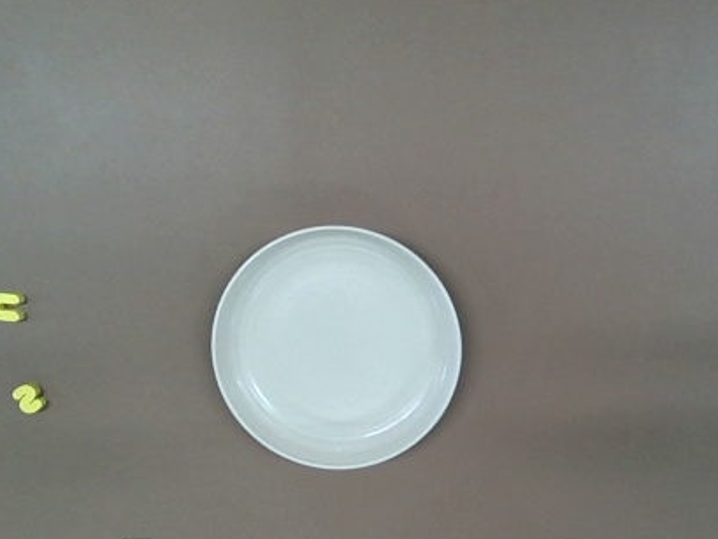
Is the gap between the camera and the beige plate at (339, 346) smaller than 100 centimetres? Yep
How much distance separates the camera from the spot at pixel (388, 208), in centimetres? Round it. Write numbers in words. Fifty-five centimetres
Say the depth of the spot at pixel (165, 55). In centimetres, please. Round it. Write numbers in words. Fifty-five centimetres
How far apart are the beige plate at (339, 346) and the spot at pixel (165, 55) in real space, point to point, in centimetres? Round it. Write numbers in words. Twenty-seven centimetres
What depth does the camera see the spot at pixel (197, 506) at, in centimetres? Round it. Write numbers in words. Fifty-nine centimetres
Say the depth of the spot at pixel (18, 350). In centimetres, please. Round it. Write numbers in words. Fifty-nine centimetres
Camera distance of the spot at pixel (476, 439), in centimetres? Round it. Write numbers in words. Fifty-six centimetres
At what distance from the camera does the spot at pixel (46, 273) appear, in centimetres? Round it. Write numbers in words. Fifty-eight centimetres
